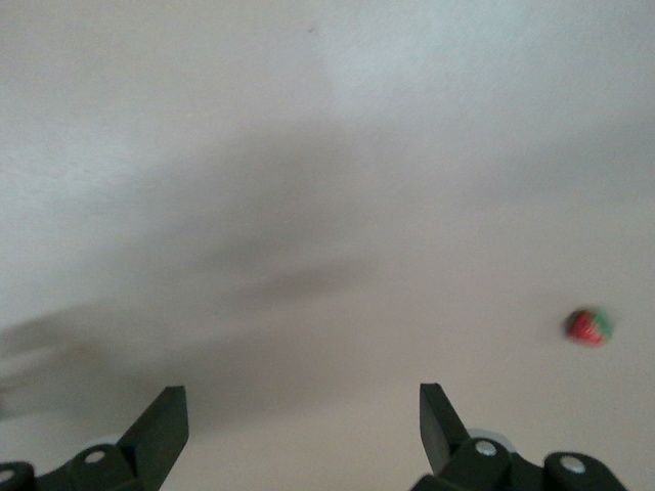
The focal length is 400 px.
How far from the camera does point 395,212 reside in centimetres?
34.2

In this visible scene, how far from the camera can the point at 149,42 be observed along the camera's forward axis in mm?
303

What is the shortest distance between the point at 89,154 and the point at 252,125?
5.69 inches

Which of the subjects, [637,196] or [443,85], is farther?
[637,196]

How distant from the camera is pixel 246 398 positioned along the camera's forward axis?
421mm

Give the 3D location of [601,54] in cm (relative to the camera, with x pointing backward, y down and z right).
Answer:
(-29.2, -14.4, 20.2)

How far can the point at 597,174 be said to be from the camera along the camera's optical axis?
324 millimetres

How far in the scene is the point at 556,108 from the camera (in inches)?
12.09

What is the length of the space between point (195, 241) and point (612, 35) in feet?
1.211

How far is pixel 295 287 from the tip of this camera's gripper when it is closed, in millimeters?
211

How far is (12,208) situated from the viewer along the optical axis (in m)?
0.356

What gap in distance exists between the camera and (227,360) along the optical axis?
0.405 m

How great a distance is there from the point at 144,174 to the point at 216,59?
0.115m

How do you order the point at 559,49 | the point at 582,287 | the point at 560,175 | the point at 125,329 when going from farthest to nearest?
1. the point at 125,329
2. the point at 582,287
3. the point at 560,175
4. the point at 559,49

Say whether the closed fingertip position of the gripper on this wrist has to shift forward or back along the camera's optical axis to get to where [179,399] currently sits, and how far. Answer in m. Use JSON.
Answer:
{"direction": "back", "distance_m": 0.021}

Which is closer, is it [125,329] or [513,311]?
[513,311]

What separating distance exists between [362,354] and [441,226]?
15.0 centimetres

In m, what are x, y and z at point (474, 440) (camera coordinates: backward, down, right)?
(-0.108, 0.053, 0.040)

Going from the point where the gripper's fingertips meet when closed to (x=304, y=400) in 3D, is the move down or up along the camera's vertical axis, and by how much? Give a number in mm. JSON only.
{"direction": "down", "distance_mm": 103}

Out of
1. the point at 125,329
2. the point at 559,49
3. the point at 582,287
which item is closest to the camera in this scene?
the point at 559,49

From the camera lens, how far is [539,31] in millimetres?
289

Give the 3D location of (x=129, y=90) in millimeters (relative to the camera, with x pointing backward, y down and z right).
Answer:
(-316, -126, -161)

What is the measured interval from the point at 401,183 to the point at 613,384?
0.303 metres

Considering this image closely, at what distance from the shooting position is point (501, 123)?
1.026 feet

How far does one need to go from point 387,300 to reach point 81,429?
38.0 centimetres

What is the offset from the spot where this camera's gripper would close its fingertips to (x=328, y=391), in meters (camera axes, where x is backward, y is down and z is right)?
(-0.250, 0.091, 0.009)
